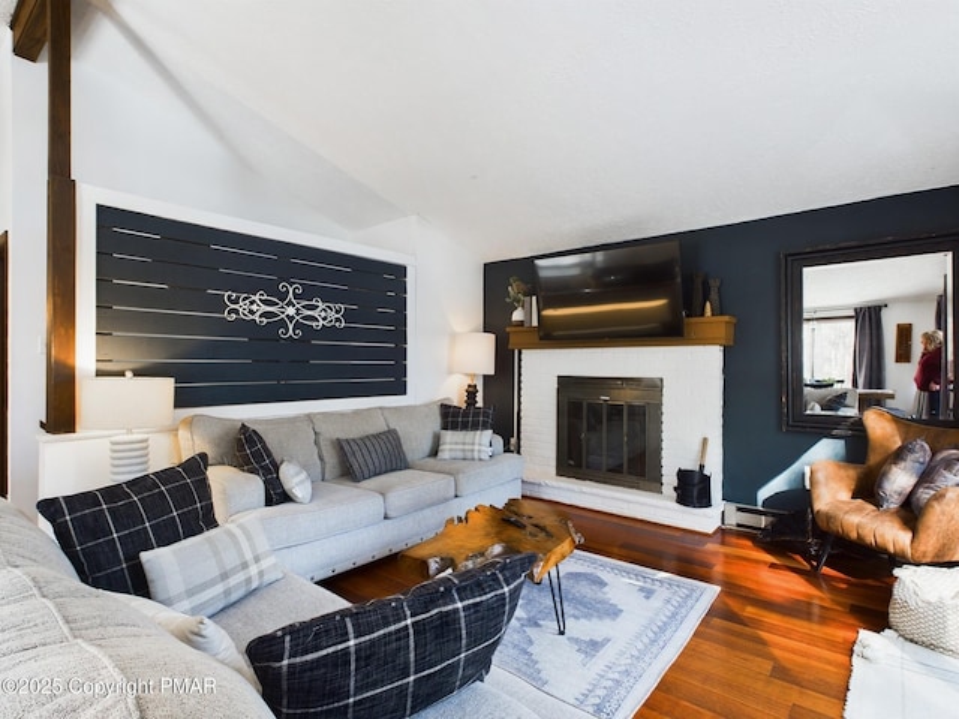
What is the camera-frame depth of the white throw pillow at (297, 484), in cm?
290.4
